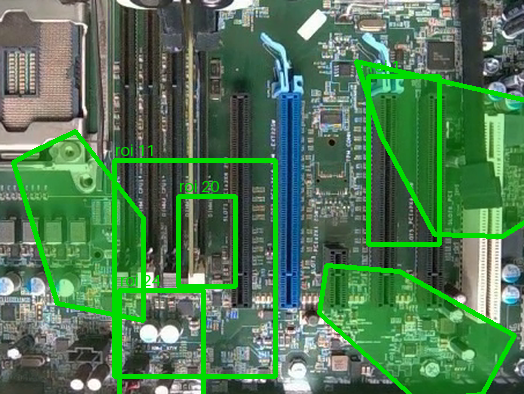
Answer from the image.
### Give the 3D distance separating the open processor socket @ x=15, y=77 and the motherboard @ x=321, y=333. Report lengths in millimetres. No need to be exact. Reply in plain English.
Just about 175 millimeters.

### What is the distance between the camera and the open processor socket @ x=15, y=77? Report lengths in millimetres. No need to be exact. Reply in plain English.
187 millimeters or so.

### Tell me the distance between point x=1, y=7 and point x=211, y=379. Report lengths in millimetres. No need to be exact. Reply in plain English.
Best guess: 187 millimeters.

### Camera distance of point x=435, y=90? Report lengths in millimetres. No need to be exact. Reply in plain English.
Roughly 205 millimeters.

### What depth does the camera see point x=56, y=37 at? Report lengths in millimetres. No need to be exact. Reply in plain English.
Roughly 187 millimeters.

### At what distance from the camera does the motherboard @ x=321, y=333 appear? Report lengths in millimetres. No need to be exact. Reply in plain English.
Its depth is about 206 millimeters.

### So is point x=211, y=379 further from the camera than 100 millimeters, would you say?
yes

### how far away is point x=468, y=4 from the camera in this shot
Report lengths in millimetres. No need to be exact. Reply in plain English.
About 199 millimeters.

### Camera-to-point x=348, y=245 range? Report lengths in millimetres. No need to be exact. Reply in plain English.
Roughly 205 millimeters from the viewpoint.

